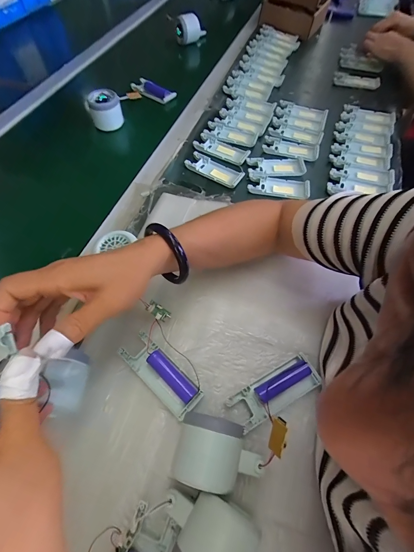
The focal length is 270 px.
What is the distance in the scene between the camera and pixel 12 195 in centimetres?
85.8

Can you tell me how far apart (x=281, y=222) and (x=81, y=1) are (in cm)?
139.0

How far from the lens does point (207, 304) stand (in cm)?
34.8

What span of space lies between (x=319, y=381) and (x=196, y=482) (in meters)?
0.163

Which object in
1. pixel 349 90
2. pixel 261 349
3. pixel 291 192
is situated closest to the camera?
pixel 261 349

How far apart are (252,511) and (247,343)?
158mm

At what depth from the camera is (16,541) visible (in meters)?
0.139

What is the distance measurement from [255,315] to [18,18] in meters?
1.135

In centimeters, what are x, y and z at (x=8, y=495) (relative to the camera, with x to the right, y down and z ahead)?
(-10.4, 11.5, 14.4)

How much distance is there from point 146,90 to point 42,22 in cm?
65.8

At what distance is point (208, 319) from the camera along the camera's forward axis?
1.129ft

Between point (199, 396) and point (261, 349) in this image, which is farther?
point (261, 349)

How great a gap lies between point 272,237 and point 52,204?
2.720ft

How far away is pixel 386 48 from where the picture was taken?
2.010 ft

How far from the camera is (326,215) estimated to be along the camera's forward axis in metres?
0.292

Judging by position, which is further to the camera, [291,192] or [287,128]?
[287,128]

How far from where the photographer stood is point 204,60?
815 mm

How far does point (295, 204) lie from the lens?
0.340 meters

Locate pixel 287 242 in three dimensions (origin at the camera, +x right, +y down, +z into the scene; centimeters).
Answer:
(10.4, -4.3, 35.3)

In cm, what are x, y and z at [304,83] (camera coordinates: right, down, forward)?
(22.4, -44.4, 63.1)

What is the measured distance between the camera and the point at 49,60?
0.980 metres

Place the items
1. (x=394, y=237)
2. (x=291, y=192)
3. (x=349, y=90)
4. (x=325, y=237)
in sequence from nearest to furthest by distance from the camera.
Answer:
(x=394, y=237), (x=325, y=237), (x=291, y=192), (x=349, y=90)

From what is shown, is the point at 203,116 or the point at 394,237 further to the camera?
the point at 203,116
